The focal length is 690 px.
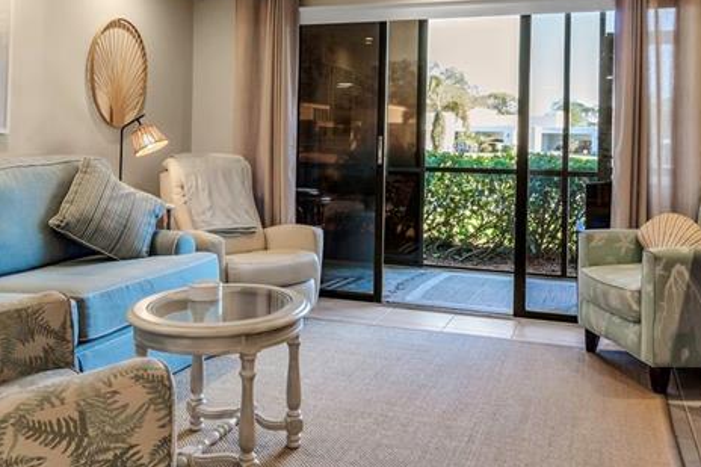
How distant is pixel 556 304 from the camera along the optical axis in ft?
15.5

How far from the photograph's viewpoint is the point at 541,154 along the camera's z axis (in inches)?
182

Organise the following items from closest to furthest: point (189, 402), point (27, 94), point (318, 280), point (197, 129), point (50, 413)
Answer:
point (50, 413) → point (189, 402) → point (27, 94) → point (318, 280) → point (197, 129)

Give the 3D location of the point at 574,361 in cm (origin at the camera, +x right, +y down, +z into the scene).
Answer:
(118, 65, 379)

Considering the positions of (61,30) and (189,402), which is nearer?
(189,402)

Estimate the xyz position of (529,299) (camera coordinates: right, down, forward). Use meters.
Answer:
(1.20, 0.42, 4.77)

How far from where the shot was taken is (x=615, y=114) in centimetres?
414

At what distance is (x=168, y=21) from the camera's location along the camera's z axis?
4.75 meters

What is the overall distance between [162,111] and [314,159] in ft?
3.84

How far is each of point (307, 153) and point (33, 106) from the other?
2.05m

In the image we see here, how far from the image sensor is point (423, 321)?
181 inches

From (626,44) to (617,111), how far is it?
1.31 ft

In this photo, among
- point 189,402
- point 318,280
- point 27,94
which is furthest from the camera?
point 318,280

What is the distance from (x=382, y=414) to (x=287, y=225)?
6.10 feet

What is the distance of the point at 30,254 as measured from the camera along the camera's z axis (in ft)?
10.8

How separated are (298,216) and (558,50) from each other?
2191mm

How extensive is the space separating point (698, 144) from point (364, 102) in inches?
86.0

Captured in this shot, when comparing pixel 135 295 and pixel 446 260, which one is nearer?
pixel 135 295

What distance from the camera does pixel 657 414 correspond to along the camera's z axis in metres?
3.12

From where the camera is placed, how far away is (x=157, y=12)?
4.63 m

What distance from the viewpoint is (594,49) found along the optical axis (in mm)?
4372

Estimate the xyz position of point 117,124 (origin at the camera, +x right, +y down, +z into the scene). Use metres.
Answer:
(-1.49, -0.71, 4.28)

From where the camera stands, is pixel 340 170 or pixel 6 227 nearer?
pixel 6 227
